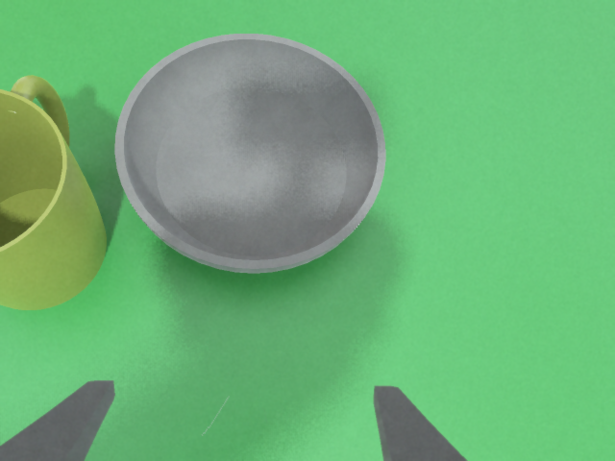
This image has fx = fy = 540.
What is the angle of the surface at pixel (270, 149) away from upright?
Approx. 90°
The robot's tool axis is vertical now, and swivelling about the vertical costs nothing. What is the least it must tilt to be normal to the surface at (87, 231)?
Approx. 88°
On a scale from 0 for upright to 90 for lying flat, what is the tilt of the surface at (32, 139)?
Approx. 2°
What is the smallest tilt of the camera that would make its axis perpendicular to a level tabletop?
Approx. 23°
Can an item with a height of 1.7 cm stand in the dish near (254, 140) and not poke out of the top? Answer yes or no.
Yes
